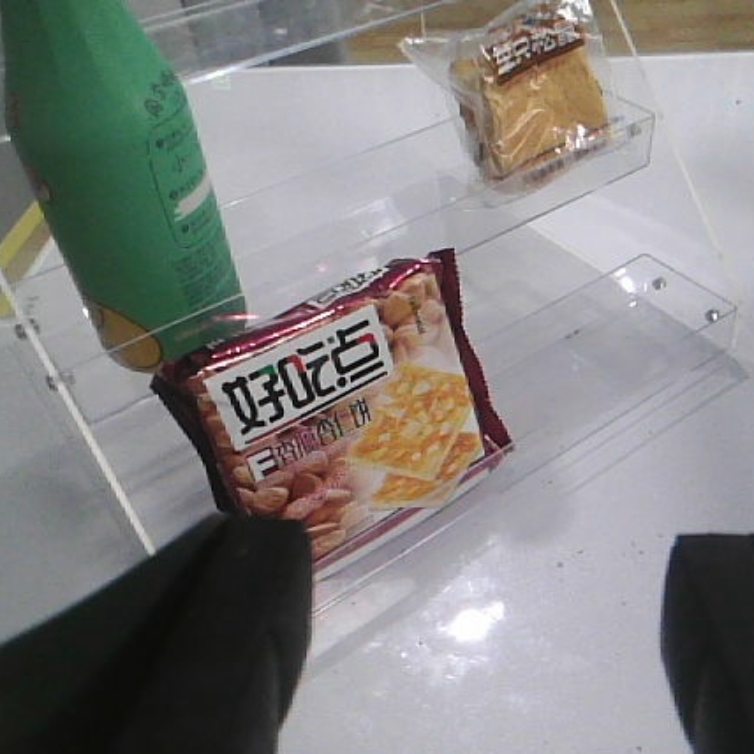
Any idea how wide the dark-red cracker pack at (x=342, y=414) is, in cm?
13.8 centimeters
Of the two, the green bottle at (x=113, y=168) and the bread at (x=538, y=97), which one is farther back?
the bread
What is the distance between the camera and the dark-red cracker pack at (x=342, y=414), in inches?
15.1 inches
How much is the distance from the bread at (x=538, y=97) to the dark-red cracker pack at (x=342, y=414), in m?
0.205 meters
